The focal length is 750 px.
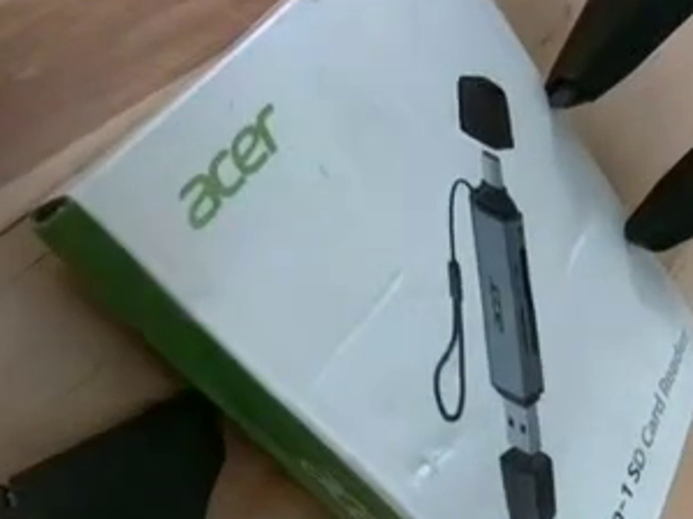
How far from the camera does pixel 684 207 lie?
0.151 m

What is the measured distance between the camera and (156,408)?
98mm

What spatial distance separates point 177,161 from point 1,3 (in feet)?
0.118

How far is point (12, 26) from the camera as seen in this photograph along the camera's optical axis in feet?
0.346

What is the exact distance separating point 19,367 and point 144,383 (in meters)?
0.016

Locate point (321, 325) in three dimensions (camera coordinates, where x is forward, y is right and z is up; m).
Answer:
(0.101, -0.003, -0.009)

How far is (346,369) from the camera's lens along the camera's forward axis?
0.103m

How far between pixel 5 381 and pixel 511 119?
9.1cm

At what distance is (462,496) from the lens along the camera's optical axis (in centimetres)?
11.1

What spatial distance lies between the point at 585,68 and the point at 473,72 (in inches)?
1.03

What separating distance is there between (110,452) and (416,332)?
0.155 ft

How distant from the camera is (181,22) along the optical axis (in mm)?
118

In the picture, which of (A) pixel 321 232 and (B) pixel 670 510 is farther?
(B) pixel 670 510

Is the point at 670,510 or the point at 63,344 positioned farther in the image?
the point at 670,510

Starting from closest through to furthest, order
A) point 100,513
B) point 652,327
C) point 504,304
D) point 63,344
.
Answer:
1. point 100,513
2. point 63,344
3. point 504,304
4. point 652,327

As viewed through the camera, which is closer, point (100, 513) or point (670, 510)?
point (100, 513)

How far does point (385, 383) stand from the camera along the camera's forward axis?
0.350 feet

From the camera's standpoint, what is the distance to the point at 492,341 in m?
0.121

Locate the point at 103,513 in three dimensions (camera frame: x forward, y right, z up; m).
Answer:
(0.074, -0.024, -0.025)

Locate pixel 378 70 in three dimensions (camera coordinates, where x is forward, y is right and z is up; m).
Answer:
(0.115, 0.005, 0.028)

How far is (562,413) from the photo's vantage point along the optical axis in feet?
0.424

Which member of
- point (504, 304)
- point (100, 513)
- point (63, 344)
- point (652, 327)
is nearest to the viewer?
point (100, 513)
